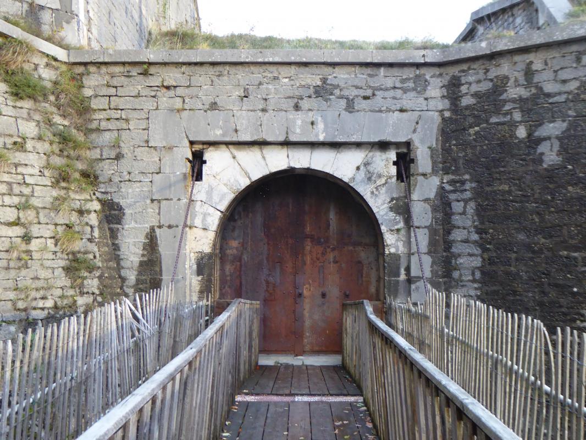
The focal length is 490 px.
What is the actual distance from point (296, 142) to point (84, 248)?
2.86 metres

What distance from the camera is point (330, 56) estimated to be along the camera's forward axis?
596 centimetres

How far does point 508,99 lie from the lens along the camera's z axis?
5.57 metres

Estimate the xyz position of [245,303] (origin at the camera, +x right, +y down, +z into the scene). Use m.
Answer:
(-0.50, 0.87, 5.14)

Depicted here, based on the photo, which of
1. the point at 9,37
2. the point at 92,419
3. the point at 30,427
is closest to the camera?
the point at 30,427

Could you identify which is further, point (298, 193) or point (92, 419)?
point (298, 193)

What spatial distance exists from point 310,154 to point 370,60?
134 cm

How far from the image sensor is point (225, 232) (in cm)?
700

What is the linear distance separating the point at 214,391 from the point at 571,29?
5.10 m

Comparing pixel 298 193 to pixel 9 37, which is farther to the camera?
pixel 298 193

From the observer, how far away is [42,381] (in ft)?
9.25

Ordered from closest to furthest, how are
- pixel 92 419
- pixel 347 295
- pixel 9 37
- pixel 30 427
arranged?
pixel 30 427, pixel 92 419, pixel 9 37, pixel 347 295

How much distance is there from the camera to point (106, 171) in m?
6.03

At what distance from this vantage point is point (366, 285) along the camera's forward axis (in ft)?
22.6

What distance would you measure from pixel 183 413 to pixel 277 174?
4.14 metres

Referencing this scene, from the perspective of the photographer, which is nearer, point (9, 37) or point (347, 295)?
point (9, 37)

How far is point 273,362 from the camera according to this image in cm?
654

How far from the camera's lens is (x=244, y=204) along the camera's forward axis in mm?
7035

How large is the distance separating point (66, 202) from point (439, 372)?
4972 mm

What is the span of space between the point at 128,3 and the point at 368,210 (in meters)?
5.19

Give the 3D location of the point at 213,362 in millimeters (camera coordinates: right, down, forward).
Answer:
(-528, 938, 3232)

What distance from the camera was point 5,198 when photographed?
5246 millimetres

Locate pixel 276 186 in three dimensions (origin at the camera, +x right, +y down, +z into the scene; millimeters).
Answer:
(-242, -489, 7078)
